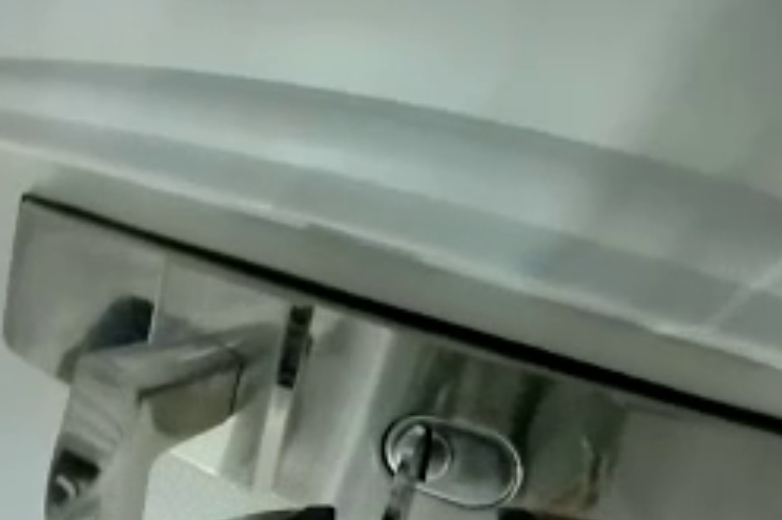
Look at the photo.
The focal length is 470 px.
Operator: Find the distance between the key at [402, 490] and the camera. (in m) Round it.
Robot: About 0.13 m from the camera.
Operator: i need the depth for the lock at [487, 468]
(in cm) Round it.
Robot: 13 cm.
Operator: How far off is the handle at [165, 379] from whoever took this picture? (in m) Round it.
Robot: The handle at [165, 379] sits about 0.10 m away.
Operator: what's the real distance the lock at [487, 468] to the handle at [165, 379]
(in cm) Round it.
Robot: Best guess: 9 cm.
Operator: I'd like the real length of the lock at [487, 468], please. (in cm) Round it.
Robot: Roughly 4 cm.
